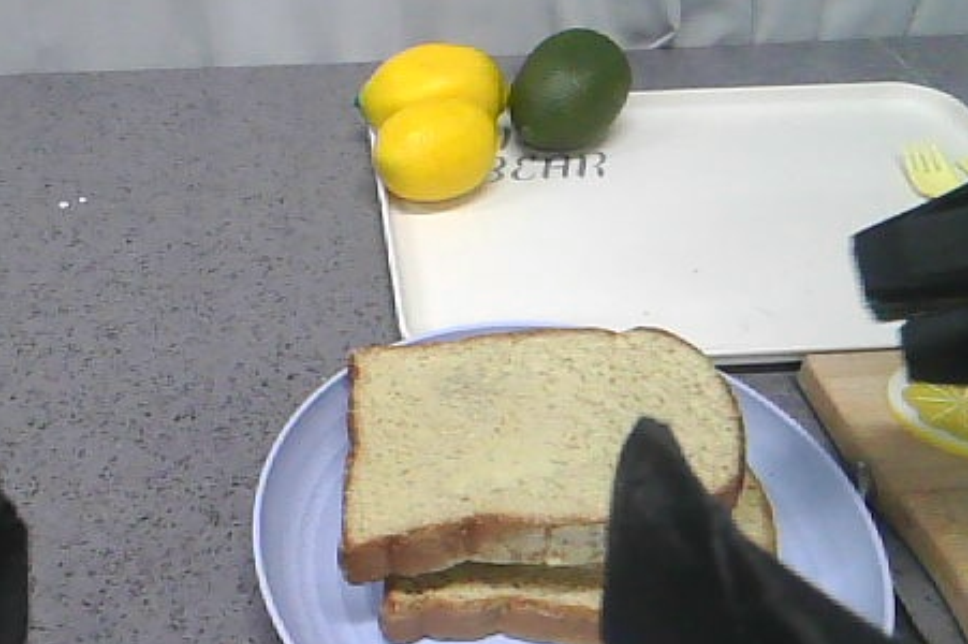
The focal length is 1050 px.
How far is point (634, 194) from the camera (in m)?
0.612
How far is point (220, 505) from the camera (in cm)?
43.4
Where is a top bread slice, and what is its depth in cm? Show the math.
Position in the image: (488, 438)
Opposite edges: (347, 464), (740, 430)
Span in the image = √((740 − 347)² + (464 − 430)²) = 394 px
True span ≈ 14.0 cm
Depth = focal length × true span / span in the image = 1050 × 14.0 / 394 = 37.3 cm
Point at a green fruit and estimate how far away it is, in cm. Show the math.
Position in the image: (574, 84)
Opposite edges: (536, 150), (602, 34)
Span in the image = √((602 − 536)² + (150 − 34)²) = 133 px
True span ≈ 7.8 cm
Depth = focal length × true span / span in the image = 1050 × 7.8 / 133 = 61.6 cm
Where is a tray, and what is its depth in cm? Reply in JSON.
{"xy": [707, 224], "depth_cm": 58.6}
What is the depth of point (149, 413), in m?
0.478
